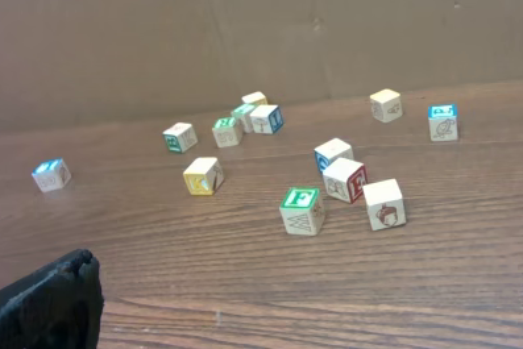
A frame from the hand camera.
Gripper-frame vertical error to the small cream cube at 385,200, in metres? 0.144 m down
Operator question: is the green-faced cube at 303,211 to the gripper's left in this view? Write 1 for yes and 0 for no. 1
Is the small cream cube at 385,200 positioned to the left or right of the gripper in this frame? right
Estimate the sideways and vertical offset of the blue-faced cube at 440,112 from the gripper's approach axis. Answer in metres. 0.128 m to the right and 0.122 m down
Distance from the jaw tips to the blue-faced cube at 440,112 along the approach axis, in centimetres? 36.8 cm
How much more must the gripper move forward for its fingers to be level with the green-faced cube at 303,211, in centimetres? 23.7 cm
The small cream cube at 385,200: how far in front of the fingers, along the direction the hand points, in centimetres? 23.0 cm
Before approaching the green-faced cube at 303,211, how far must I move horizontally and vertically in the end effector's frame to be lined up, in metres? 0.020 m to the left and 0.160 m down
